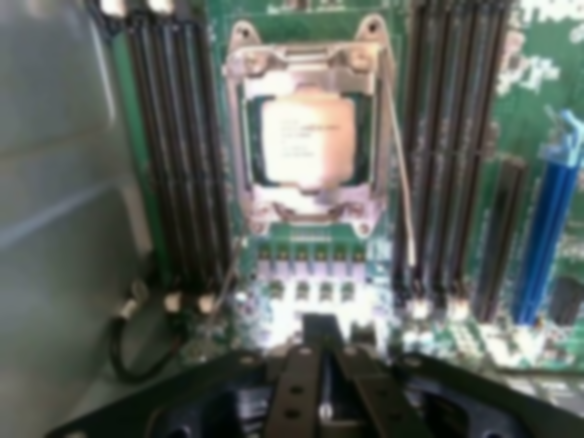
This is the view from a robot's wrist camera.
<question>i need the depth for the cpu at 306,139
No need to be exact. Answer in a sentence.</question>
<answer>Its depth is about 7 inches.</answer>
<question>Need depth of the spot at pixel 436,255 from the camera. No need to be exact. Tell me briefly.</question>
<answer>7 inches.</answer>
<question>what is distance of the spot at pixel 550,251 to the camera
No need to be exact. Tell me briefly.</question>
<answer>7 inches from the camera.</answer>
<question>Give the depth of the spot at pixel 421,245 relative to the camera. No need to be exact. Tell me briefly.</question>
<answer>Roughly 7 inches from the viewpoint.</answer>
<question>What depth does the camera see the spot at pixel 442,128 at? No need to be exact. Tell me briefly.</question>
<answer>6 inches.</answer>
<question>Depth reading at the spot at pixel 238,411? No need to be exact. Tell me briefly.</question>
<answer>Somewhere near 4 inches.</answer>
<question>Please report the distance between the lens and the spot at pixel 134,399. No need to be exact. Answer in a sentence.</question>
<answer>It's 3 inches away.</answer>
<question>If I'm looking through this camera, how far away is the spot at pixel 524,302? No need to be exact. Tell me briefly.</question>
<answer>7 inches from the camera.</answer>
